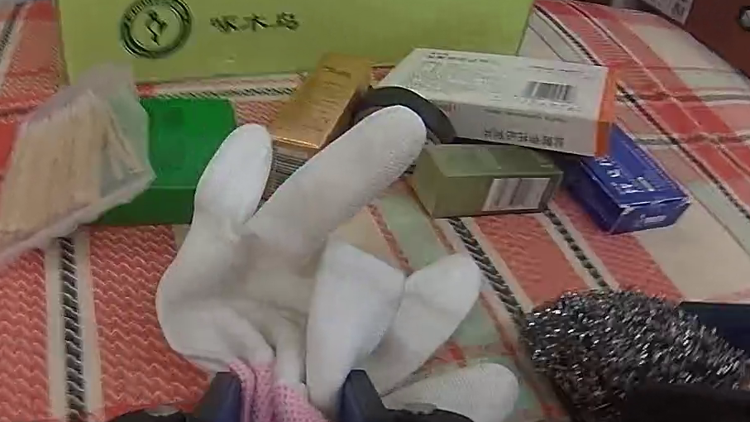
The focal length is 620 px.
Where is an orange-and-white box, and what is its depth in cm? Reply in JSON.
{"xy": [518, 98], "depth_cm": 26.0}
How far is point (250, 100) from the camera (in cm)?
30.1
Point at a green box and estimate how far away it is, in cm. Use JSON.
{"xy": [179, 155], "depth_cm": 23.3}
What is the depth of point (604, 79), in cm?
26.5
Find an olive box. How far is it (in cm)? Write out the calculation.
Location: (484, 179)
Endpoints: (483, 145), (487, 215)
Size in the image = √((487 - 483)² + (215 - 145)²) = 70 px
Physical size ≈ 3.0 cm
Depth = focal length · physical size / size in the image = 620 · 3.0 / 70 = 26.6 cm
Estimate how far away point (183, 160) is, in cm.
23.1
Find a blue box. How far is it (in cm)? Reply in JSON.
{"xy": [626, 179], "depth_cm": 26.3}
